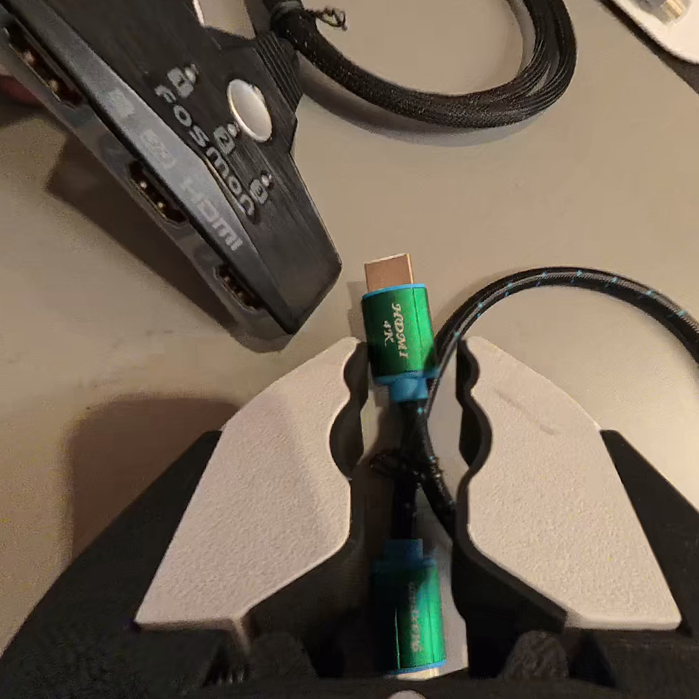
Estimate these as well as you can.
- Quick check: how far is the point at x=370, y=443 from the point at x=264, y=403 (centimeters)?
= 5.6
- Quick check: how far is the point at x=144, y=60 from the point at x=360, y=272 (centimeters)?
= 8.1
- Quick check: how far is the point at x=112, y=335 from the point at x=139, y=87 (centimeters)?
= 7.2
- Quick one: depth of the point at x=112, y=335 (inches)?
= 6.2
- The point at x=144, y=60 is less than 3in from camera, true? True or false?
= False
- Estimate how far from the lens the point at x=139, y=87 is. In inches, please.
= 4.3
